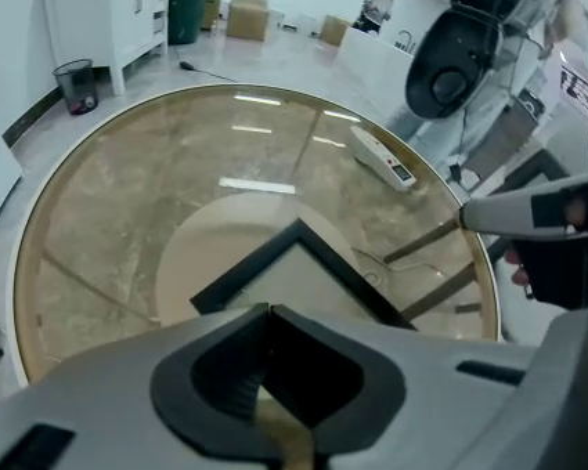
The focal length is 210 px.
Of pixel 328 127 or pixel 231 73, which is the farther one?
pixel 231 73

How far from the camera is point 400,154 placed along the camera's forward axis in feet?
1.283

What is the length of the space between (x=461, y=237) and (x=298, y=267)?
324mm

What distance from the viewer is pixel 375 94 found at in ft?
6.701

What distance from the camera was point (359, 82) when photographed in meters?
2.149

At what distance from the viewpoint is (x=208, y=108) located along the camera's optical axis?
0.312 metres

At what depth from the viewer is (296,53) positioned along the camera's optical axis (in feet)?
7.356

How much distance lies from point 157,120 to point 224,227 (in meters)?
0.257

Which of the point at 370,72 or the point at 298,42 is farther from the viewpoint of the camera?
the point at 298,42

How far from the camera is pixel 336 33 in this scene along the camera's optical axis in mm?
3409

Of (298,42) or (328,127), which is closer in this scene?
(328,127)

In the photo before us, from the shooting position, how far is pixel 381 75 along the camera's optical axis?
6.308 ft

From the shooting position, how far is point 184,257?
1.262 feet

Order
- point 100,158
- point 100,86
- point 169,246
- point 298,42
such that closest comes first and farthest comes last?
point 100,158 < point 169,246 < point 100,86 < point 298,42

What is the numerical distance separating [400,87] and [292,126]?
248.3cm

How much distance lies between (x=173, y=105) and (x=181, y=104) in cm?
1.6

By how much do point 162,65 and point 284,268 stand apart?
6.552 feet

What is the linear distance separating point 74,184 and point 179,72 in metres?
1.638

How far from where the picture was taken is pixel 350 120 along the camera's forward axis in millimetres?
402

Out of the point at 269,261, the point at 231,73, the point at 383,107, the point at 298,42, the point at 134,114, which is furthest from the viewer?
the point at 298,42

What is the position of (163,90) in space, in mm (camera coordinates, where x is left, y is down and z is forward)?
(813, -905, 971)

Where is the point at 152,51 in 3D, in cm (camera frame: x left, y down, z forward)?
(126.0, -165.2, 119.6)

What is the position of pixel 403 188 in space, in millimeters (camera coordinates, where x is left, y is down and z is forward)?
(-149, -59, 265)
